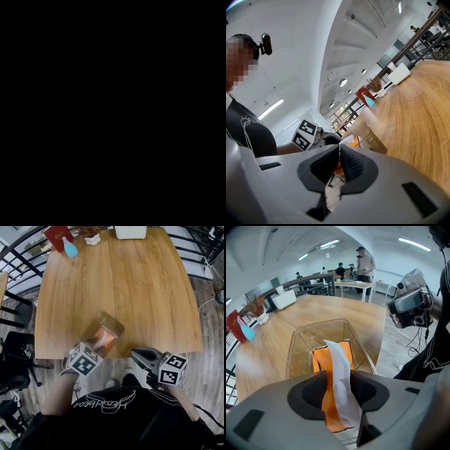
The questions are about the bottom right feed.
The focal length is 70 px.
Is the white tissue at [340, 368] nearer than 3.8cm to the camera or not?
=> no
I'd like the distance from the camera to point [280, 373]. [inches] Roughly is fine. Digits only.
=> 7
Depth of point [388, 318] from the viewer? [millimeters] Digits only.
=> 1639
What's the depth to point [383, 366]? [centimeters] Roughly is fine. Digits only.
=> 85
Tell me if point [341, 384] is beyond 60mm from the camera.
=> yes
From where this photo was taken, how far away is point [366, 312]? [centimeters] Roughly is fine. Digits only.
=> 37
